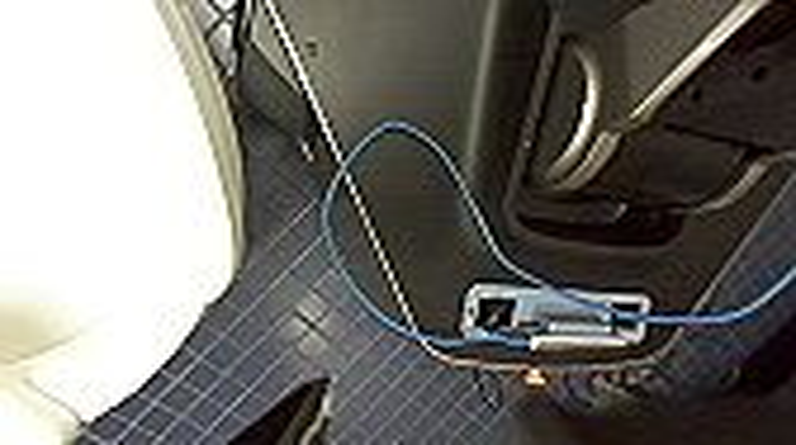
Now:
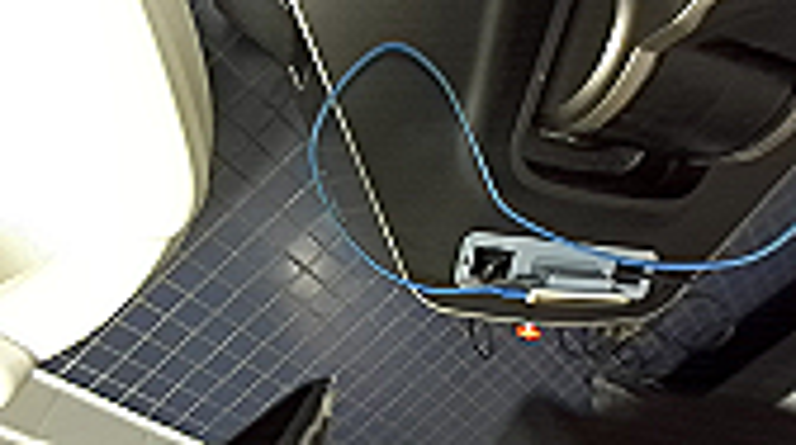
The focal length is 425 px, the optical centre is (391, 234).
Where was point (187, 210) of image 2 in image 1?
[225, 280]
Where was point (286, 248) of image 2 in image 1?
[295, 306]
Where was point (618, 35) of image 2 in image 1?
[589, 112]
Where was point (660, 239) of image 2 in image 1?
[651, 282]
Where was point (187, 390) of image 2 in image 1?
out of view
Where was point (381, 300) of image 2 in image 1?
[388, 354]
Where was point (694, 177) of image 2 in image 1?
[674, 225]
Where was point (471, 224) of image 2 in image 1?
[474, 277]
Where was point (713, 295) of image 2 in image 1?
[716, 337]
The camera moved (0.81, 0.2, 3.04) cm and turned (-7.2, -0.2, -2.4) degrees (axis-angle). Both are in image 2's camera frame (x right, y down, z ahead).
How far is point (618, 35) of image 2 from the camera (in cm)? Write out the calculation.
In image 1: (589, 112)
Lens distortion: small
With the camera's turn undone = (589, 112) rotated by (7.2, 0.2, 2.4) degrees = (606, 60)
Disparity in y = 60 - 35 = 25 px
Pixels from centre = 60 - 234 = -174 px
Depth = (focal length · move down - pixels from centre · move ahead) / disparity = (425 · 0.2 - (-174) · 3.04) / 25 = (85 - (-528.96)) / 25 = 613.96 / 25 = 24.6 cm
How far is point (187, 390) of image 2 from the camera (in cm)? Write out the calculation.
In image 1: out of view, so can't triangulate
Depth by eye ≈ 76.0 cm
